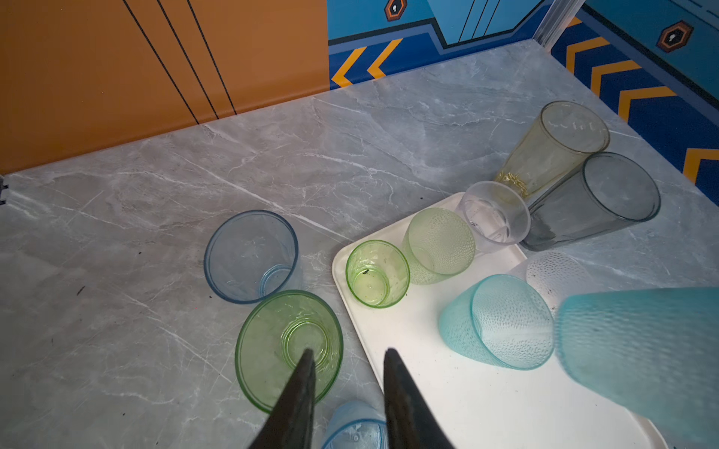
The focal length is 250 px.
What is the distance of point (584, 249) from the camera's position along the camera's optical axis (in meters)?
0.403

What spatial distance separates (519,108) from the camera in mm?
528

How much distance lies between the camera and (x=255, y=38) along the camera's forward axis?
41.8 centimetres

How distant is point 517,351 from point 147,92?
0.607 m

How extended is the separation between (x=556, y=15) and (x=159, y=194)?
945 millimetres

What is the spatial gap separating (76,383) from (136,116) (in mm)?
383

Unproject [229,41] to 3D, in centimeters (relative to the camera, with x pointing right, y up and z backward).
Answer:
(-19.6, 27.0, -40.8)

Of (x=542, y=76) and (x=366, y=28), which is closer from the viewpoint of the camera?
(x=366, y=28)

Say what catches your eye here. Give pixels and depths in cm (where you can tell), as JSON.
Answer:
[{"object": "wide green glass", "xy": [290, 350]}, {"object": "dotted pale green cup", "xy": [440, 244], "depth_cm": 28.4}, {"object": "small green cup", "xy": [377, 274], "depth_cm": 35.9}, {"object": "clear cup", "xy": [493, 215]}]

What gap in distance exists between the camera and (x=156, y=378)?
0.303m

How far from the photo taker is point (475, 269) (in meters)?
0.375

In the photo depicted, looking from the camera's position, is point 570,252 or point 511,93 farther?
point 511,93

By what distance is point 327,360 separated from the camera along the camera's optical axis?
0.199 m

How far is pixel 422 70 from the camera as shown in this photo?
56.5 centimetres

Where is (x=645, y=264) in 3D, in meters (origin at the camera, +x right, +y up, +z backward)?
(0.463, -0.065, -0.395)

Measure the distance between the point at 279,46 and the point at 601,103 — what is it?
2.230ft

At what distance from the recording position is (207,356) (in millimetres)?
316
